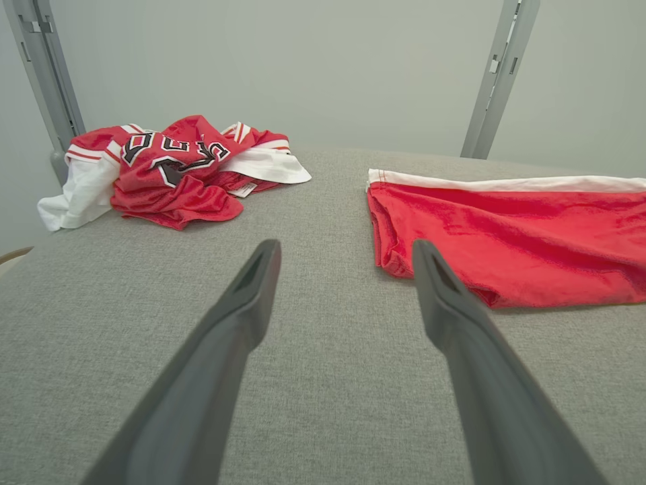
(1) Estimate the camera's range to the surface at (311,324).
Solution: Around 24.0 cm
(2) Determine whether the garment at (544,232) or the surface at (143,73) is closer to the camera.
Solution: The garment at (544,232)
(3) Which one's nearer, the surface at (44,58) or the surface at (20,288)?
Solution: The surface at (20,288)
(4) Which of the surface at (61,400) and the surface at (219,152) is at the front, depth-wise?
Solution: The surface at (61,400)
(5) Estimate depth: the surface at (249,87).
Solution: Around 76.6 cm
